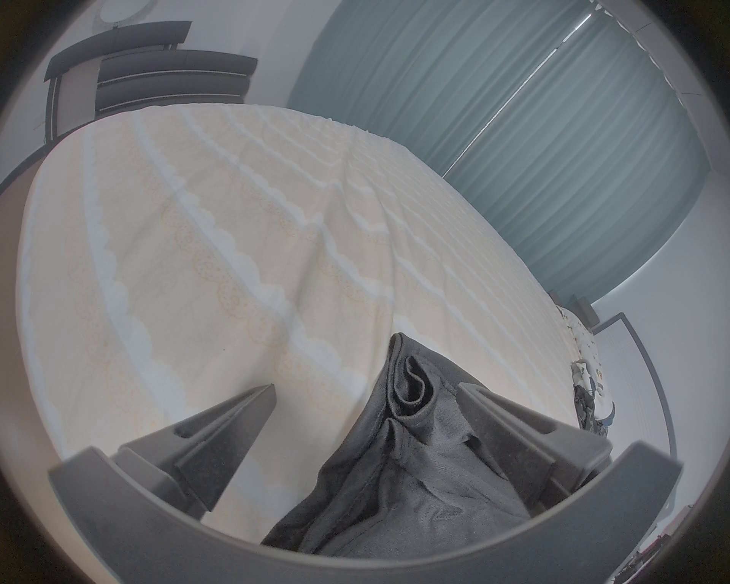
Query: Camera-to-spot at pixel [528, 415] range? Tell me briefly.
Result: Close to 5.2cm.
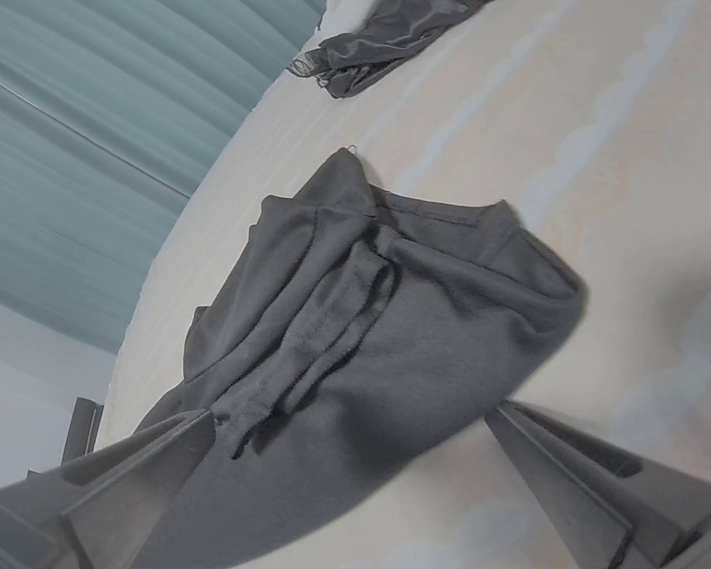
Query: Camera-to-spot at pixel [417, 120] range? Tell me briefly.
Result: Close to 18.2cm.
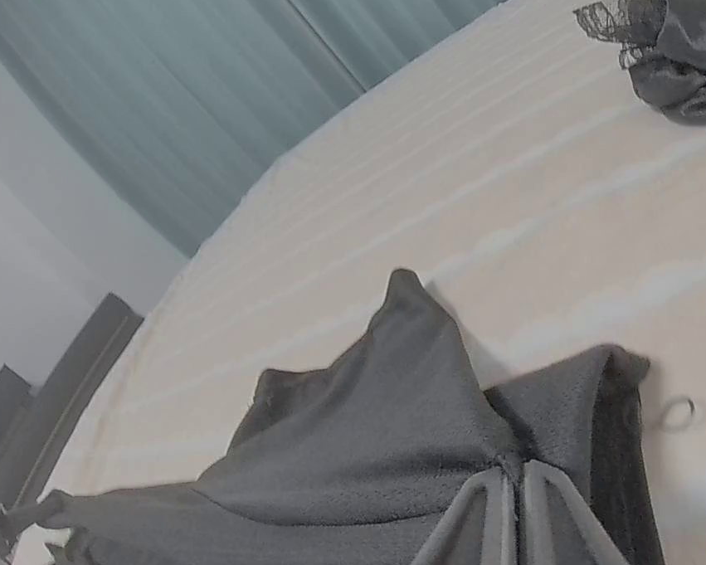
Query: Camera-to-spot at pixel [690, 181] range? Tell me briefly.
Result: Close to 14.2cm.
